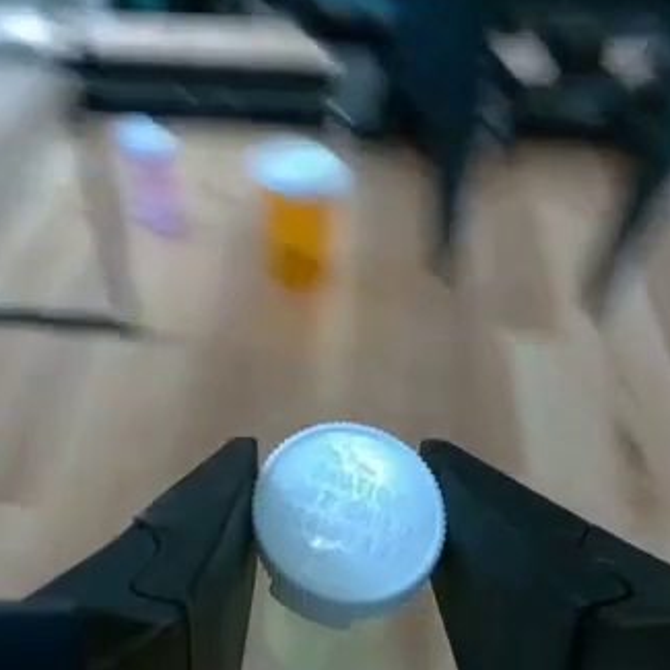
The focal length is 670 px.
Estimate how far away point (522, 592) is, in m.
0.07
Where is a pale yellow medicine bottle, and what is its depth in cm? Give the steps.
Pixel: (345, 520)
Edge pixels: (268, 575), (436, 561)
Size in the image = √((436 − 268)² + (575 − 561)²) = 169 px
Real size ≈ 2.2 cm
Depth = focal length × real size ÷ size in the image = 670 × 2.2 ÷ 169 = 8.7 cm
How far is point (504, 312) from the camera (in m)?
0.38
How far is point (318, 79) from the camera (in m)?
0.53
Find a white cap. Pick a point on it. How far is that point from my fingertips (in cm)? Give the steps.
Where the fingertips would meet: pixel (351, 473), depth ≈ 11.0 cm
White cap: pixel (349, 475), depth ≈ 9.0 cm
Forward = object depth − fingertip depth = 9.0 − 11.0 = -2.0 cm
Right of the fingertips ≈ -0.2 cm
Down from the fingertips ≈ -0.3 cm
Distance = √(forward² + right² + down²) = √((-2.0)² + (-0.2)² + (-0.3)²) = 2.0 cm
